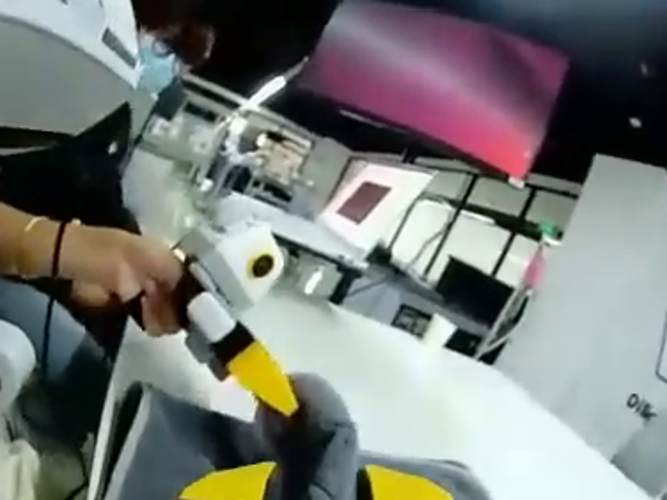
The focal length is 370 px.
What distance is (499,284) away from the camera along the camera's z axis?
3.21m

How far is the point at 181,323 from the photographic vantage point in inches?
11.71

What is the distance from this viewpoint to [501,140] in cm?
72.1

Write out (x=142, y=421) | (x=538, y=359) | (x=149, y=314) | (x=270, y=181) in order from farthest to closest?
(x=270, y=181)
(x=538, y=359)
(x=149, y=314)
(x=142, y=421)

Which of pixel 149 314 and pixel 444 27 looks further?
pixel 444 27

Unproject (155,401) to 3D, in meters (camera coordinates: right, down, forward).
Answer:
(-0.125, 0.105, 0.228)

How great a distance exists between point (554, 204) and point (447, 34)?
11.700ft

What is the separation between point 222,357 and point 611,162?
356.0 cm

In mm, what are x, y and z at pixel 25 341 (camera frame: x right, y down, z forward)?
(-352, 93, 315)

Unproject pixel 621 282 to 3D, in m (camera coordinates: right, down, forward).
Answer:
(2.220, 0.162, 2.258)

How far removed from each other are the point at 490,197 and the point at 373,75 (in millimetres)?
4062

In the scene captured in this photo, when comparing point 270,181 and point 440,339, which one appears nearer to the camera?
point 440,339

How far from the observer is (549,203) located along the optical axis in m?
3.68

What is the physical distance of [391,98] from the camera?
815mm

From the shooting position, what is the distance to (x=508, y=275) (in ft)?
12.50

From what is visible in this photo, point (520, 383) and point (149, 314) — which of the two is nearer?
point (149, 314)

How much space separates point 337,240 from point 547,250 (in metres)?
2.71

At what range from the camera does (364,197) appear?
92.2cm

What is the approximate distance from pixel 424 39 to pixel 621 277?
2.57 metres

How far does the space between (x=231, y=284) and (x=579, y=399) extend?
2.92 meters

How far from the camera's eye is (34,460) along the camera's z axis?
0.776ft

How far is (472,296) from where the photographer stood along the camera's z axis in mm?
3413

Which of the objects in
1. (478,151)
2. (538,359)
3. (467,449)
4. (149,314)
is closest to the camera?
(149,314)
